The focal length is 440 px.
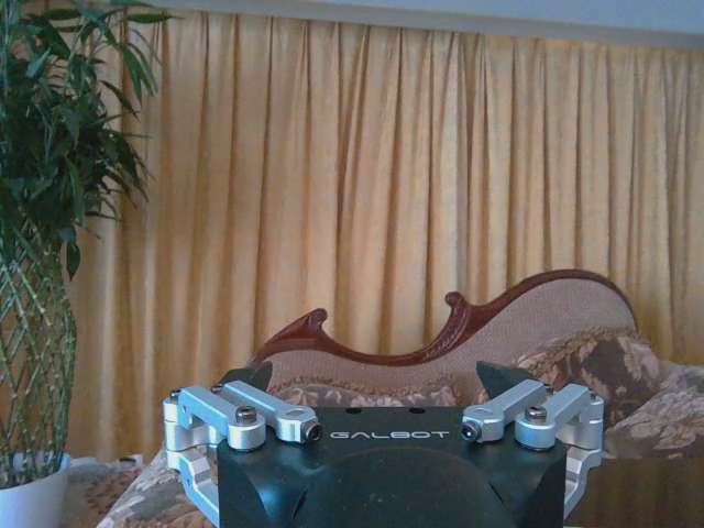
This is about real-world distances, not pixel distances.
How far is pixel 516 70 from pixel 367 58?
2.746 feet

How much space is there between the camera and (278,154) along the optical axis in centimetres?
225.3

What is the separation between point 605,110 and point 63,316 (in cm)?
285.0

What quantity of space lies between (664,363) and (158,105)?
2519 mm

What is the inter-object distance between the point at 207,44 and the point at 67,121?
113.5 cm

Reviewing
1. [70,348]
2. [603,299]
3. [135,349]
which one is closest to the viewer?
[70,348]

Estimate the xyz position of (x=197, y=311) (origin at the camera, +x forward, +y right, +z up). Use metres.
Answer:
(2.215, -0.799, -0.215)

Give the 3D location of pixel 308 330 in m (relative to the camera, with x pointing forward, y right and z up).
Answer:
(1.728, -0.179, -0.241)

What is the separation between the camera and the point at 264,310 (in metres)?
2.253

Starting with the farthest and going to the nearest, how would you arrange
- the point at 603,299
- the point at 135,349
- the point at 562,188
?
the point at 562,188 > the point at 135,349 > the point at 603,299

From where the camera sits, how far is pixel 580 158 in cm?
243.0

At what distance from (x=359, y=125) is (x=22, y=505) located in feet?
6.870

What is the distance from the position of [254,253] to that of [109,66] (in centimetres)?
116.4

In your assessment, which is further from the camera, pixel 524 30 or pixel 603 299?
pixel 524 30

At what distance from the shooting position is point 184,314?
220.7cm

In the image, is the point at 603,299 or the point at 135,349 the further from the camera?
the point at 135,349

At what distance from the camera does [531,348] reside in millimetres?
1674

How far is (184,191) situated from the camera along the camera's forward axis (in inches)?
86.35

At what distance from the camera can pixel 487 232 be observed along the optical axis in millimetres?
2372

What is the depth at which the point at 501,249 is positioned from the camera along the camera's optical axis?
93.19 inches

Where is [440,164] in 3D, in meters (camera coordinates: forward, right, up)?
(2.316, 0.465, 0.565)

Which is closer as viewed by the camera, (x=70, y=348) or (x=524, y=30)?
(x=70, y=348)

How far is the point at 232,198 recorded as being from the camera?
87.43 inches
